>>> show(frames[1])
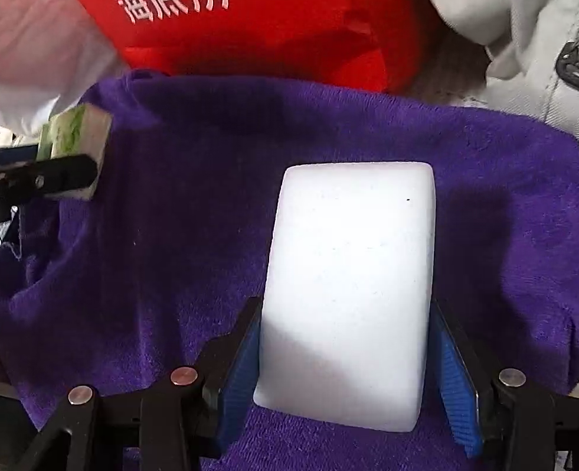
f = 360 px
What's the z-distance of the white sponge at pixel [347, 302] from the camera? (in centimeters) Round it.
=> 10 cm
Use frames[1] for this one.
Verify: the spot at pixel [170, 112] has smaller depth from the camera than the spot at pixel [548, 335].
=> No
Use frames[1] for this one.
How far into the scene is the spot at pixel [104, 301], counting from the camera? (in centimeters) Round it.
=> 19 cm
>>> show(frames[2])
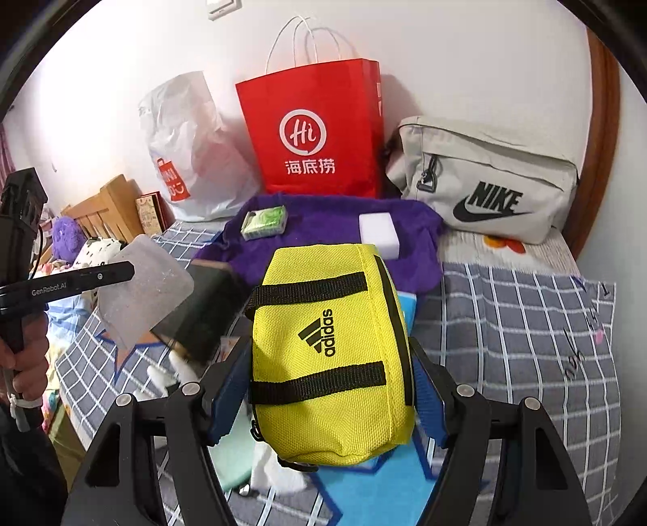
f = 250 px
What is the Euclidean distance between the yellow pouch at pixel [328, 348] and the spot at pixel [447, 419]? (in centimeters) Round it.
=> 6 cm
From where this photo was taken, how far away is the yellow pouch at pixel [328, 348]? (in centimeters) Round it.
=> 10 cm
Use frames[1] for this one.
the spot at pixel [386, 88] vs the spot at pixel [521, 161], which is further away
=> The spot at pixel [386, 88]
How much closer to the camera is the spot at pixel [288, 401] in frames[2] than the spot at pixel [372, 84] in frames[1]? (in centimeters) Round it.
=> 7 cm
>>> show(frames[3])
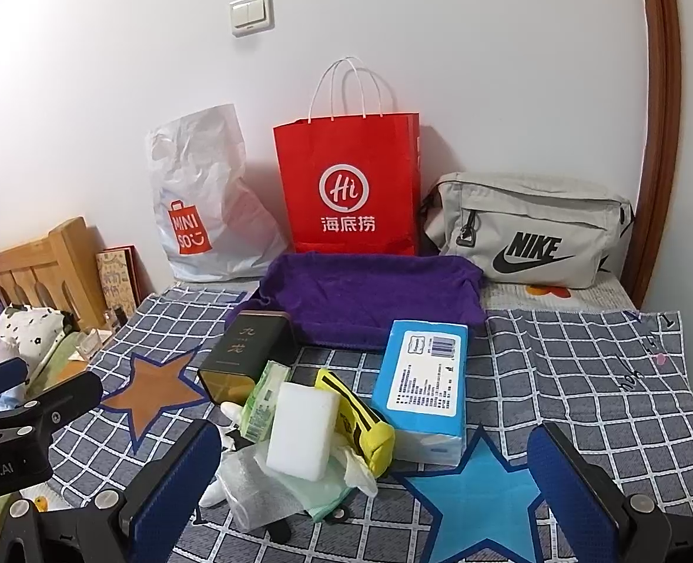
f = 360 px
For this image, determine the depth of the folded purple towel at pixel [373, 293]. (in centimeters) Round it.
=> 59 cm
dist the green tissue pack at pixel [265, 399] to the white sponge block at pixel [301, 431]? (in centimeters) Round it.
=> 4 cm
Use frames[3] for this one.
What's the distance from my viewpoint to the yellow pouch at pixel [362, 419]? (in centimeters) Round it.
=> 29 cm
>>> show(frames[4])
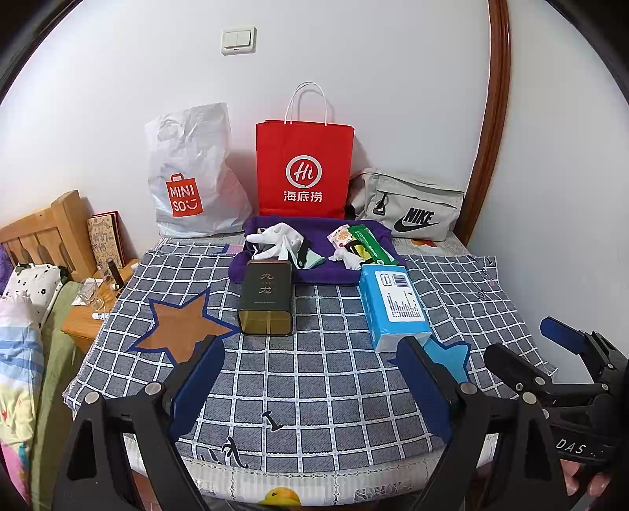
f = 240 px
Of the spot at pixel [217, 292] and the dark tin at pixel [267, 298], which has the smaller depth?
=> The dark tin at pixel [267, 298]
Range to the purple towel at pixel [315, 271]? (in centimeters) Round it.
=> 45 cm
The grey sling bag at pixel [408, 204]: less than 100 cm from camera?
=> Yes
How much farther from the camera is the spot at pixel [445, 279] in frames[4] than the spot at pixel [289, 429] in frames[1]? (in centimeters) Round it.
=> 39 cm
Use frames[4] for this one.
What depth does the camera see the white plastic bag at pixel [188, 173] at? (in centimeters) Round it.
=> 43 cm
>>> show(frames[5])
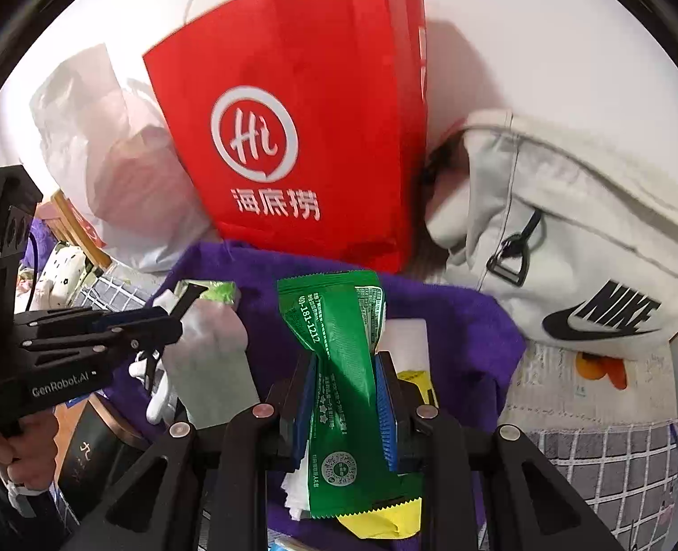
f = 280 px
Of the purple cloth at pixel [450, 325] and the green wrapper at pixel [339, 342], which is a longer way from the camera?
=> The purple cloth
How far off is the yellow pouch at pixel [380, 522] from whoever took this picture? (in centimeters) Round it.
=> 11 cm
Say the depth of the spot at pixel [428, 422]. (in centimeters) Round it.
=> 7 cm
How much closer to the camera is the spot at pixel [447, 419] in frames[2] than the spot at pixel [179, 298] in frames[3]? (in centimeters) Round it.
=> 58 cm
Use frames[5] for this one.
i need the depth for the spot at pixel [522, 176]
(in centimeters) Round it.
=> 15 cm
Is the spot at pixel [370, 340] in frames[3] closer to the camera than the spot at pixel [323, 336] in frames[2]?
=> No
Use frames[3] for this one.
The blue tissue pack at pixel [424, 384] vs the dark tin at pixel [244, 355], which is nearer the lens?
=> The blue tissue pack
